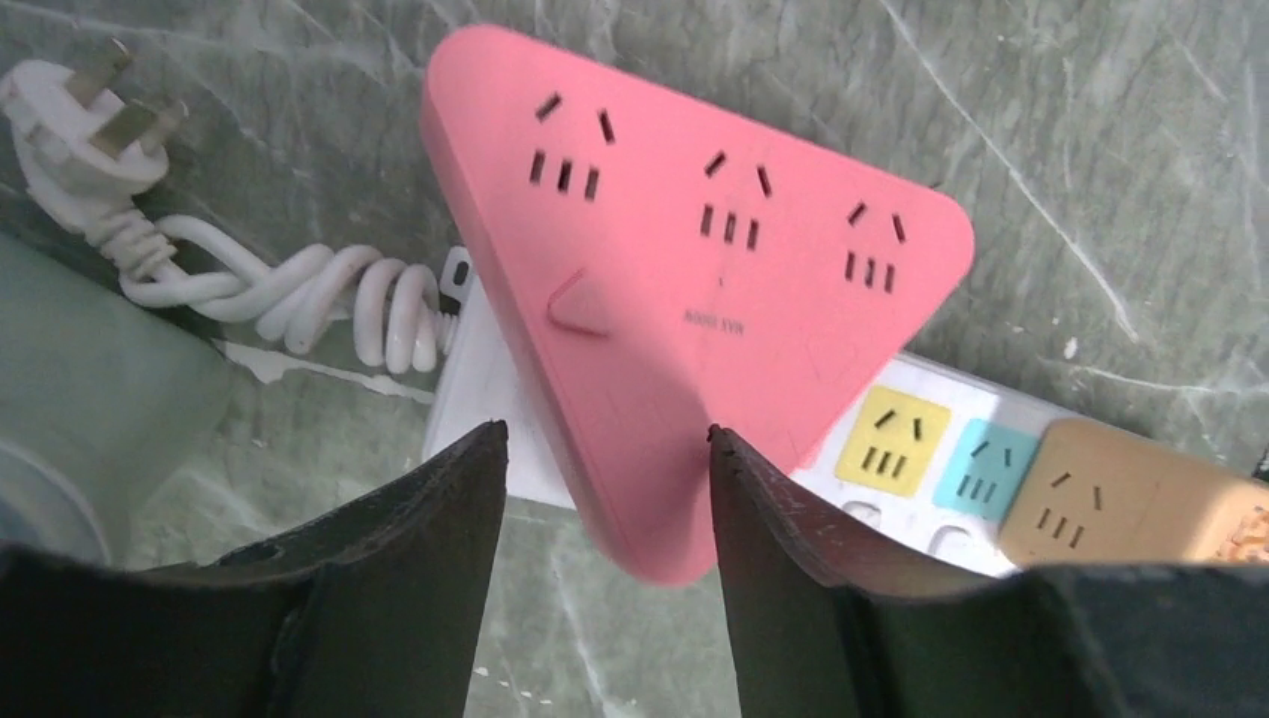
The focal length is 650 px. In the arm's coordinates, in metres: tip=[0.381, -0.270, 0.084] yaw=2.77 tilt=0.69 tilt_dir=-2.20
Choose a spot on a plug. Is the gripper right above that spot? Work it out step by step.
Plug: at (90, 138)
Where the gripper would land: (606, 438)
Offset right in the picture ~ -0.122 m
Offset up in the picture ~ 0.068 m
Picture right, in the arm's axes = (cos(yaw), sin(yaw)) = (cos(2.77), sin(2.77)) = (-0.932, 0.363)
Picture up, in the arm's axes = (-sin(yaw), cos(yaw)) = (-0.363, -0.932)
Move = offset right * picture right + offset up * picture up = -0.122 * (-0.932, 0.363) + 0.068 * (-0.363, -0.932) = (0.089, -0.108) m
Target = tip + move = (0.381, -0.270) + (0.089, -0.108) = (0.470, -0.378) m
Length of the move = sqrt(0.089**2 + (-0.108)**2) = 0.140 m
Lined up (within 0.02 m)? 0.140 >= 0.02, so no
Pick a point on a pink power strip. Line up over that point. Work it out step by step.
Pink power strip: at (716, 268)
Where the gripper would land: (606, 438)
Offset right in the picture ~ 0.027 m
Offset up in the picture ~ 0.037 m
Picture right, in the arm's axes = (cos(yaw), sin(yaw)) = (cos(2.77), sin(2.77)) = (-0.932, 0.363)
Picture up, in the arm's axes = (-sin(yaw), cos(yaw)) = (-0.363, -0.932)
Move = offset right * picture right + offset up * picture up = 0.027 * (-0.932, 0.363) + 0.037 * (-0.363, -0.932) = (-0.039, -0.025) m
Target = tip + move = (0.381, -0.270) + (-0.039, -0.025) = (0.342, -0.295) m
Length of the move = sqrt((-0.039)**2 + (-0.025)**2) = 0.046 m
Lined up before the move (within 0.02 m)? 0.046 >= 0.02, so no
